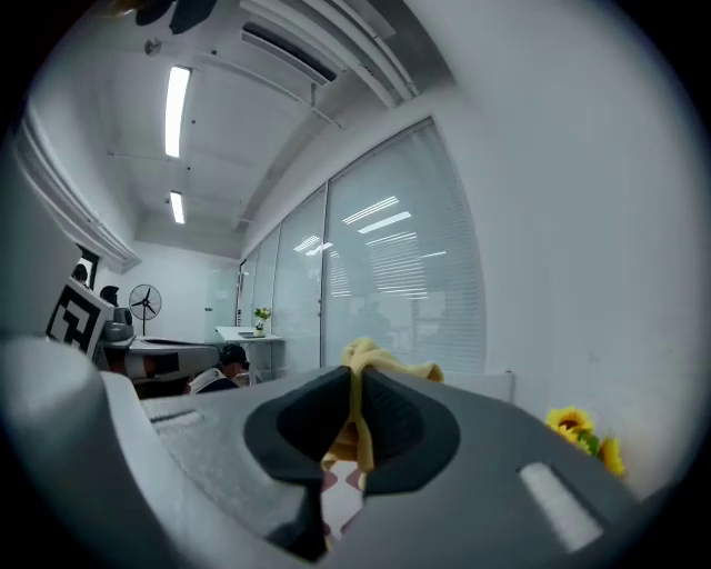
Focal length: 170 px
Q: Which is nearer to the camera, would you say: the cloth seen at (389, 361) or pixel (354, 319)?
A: The cloth seen at (389, 361)
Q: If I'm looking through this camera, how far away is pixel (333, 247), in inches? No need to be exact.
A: 52 inches
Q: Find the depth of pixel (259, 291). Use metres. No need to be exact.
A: 2.53 metres
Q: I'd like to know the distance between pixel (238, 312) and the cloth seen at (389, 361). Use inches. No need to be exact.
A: 183 inches
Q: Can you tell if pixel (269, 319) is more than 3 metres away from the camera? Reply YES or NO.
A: NO
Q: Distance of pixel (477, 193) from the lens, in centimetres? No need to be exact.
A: 63 centimetres
